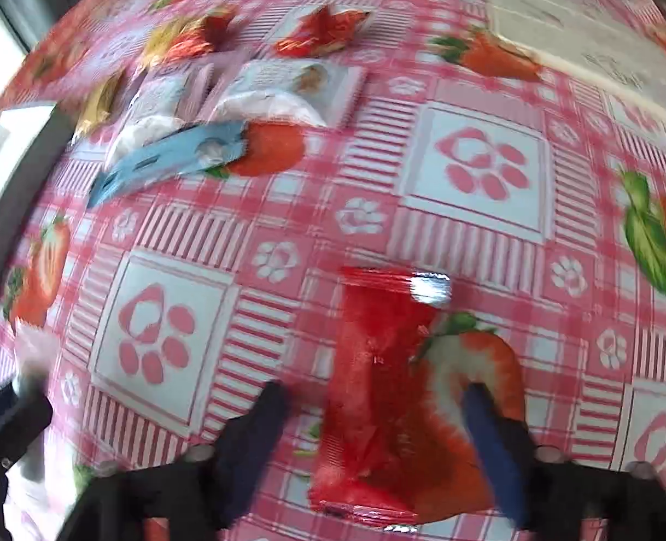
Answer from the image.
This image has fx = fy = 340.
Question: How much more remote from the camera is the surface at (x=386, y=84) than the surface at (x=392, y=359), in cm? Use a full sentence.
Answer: From the camera, the surface at (x=386, y=84) is more distant than the surface at (x=392, y=359) by 7.0 centimetres.

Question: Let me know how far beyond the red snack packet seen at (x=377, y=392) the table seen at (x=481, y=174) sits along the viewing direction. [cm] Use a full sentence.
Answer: Taking the red snack packet seen at (x=377, y=392) as the reference, the table seen at (x=481, y=174) is farther away by 4.6 centimetres.

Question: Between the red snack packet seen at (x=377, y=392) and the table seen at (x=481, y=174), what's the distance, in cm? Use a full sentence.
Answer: Between the red snack packet seen at (x=377, y=392) and the table seen at (x=481, y=174), the distance is 11.7 centimetres.

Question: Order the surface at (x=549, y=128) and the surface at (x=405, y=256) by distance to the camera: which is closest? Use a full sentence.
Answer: Between the surface at (x=549, y=128) and the surface at (x=405, y=256), the one that comes first in depth is the surface at (x=405, y=256).

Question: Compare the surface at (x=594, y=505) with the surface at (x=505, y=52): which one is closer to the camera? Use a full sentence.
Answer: Comparing how far the surface at (x=594, y=505) and the surface at (x=505, y=52) are from the camera, the nearer is the surface at (x=594, y=505).

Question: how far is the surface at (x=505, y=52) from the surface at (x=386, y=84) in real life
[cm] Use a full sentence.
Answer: Between the surface at (x=386, y=84) and the surface at (x=505, y=52), the distance is 10.9 centimetres.

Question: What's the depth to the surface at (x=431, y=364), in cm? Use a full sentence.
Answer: From the look of it, the surface at (x=431, y=364) is 12.1 centimetres from the camera.

